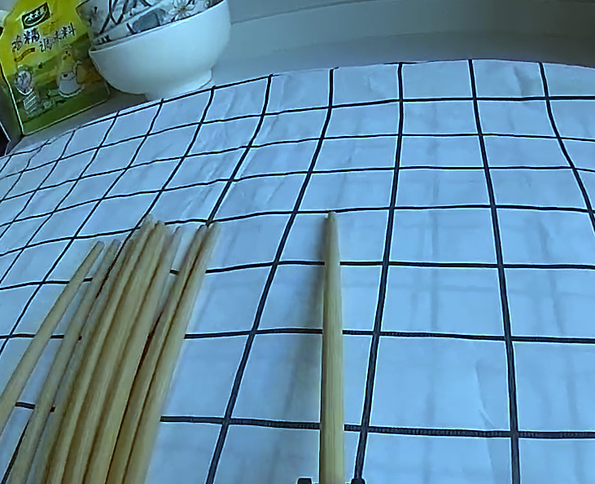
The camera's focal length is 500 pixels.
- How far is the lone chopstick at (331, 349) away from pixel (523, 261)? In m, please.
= 0.090
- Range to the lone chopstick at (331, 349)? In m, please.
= 0.156
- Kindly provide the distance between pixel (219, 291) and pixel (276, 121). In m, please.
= 0.159
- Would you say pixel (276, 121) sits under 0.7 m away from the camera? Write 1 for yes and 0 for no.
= 1
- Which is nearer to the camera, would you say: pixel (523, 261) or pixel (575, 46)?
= pixel (523, 261)
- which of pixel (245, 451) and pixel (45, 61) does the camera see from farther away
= pixel (45, 61)
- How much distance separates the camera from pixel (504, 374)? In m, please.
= 0.148
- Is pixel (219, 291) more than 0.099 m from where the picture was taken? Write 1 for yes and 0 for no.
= 1
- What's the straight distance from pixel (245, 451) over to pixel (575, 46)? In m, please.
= 0.466
